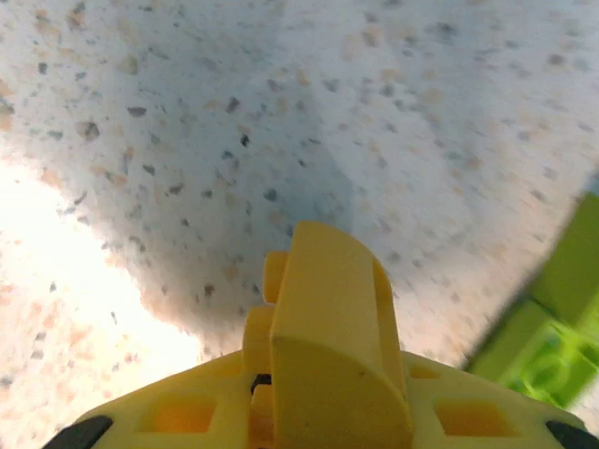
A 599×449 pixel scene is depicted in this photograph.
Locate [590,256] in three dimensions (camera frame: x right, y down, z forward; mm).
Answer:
(72, 8, 104)

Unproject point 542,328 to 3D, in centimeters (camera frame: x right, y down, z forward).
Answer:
(6.3, 2.7, 11.0)

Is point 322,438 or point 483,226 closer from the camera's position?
point 322,438

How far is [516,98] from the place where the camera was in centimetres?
9.4

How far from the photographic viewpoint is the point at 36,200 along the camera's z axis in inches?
3.27

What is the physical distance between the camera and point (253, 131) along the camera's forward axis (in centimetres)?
8.5

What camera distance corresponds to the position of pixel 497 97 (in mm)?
93

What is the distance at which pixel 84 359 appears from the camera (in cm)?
10.0

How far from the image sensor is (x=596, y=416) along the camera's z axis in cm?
15.4

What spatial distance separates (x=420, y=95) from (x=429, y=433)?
0.208 feet

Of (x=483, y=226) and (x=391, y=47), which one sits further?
(x=483, y=226)

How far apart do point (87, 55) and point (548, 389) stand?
0.14 m

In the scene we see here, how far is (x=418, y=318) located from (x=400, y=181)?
0.133 feet

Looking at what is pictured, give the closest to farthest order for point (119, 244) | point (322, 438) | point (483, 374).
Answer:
point (322, 438) < point (119, 244) < point (483, 374)

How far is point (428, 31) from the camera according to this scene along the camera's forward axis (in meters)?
0.08

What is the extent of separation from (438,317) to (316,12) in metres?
0.08

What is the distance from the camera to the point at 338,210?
0.10 meters

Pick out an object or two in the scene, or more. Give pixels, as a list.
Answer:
- orange lego (262, 331)
